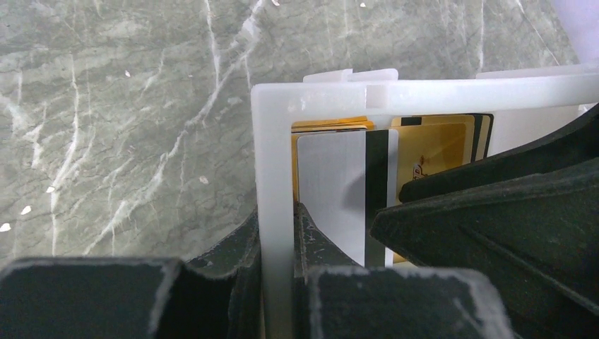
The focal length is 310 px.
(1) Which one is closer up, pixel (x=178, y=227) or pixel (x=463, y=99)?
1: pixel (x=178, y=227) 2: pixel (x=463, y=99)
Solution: 2
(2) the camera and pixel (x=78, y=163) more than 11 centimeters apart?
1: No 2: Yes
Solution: 2
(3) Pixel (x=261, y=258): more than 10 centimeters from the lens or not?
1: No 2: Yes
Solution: 1
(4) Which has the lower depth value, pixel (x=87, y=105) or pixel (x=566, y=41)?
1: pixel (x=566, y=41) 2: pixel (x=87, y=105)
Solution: 2
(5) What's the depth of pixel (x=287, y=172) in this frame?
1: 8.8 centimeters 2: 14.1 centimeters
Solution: 1
